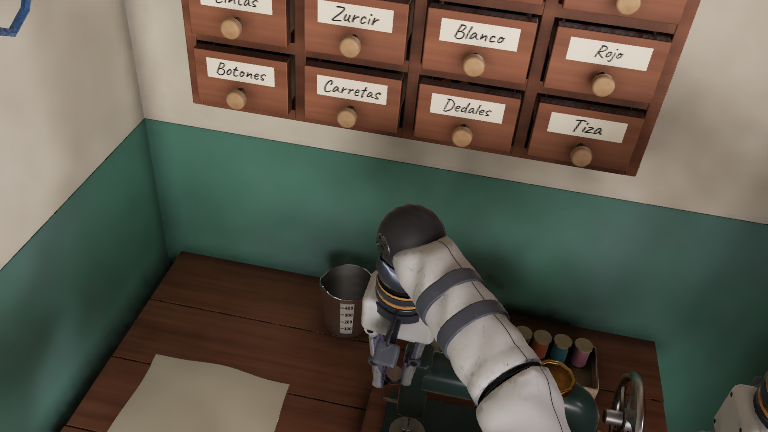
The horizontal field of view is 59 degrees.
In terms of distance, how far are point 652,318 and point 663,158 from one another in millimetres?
343

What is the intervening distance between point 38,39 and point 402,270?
587 mm

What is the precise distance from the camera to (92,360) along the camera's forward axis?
1160 millimetres

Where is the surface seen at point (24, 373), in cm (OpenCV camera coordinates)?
(-51.3, 22.5, 97.2)

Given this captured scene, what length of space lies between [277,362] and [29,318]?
39.6cm

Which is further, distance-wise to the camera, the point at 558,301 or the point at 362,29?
the point at 558,301

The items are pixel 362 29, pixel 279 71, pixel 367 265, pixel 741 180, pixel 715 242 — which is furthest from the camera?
pixel 367 265

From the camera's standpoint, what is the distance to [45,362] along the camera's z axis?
40.16 inches

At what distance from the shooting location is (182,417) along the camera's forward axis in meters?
1.073

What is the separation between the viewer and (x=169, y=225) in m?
1.339

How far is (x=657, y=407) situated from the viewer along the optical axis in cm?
115.5

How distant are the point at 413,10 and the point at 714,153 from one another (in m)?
0.506

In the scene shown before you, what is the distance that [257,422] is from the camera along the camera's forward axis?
1.075 metres

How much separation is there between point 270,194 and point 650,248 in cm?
66.9

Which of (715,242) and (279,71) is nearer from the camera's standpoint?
(279,71)

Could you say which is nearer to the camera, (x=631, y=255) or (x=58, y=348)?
(x=58, y=348)

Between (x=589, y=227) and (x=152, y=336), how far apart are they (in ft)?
2.555

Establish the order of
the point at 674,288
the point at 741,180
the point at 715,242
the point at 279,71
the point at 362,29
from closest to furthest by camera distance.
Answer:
the point at 362,29 → the point at 279,71 → the point at 741,180 → the point at 715,242 → the point at 674,288

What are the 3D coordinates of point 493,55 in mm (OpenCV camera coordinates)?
(132, -193, 818)

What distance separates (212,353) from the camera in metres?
1.177

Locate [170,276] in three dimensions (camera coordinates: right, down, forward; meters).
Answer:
(-0.412, 0.117, 1.314)

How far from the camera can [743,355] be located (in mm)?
1252

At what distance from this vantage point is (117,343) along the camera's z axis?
1.239 metres
